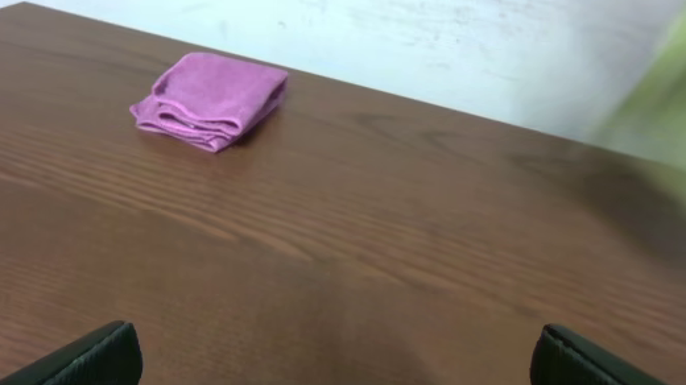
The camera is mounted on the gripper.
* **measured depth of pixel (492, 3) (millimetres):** 560
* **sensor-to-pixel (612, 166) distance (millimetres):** 572
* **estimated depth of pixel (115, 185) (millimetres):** 357
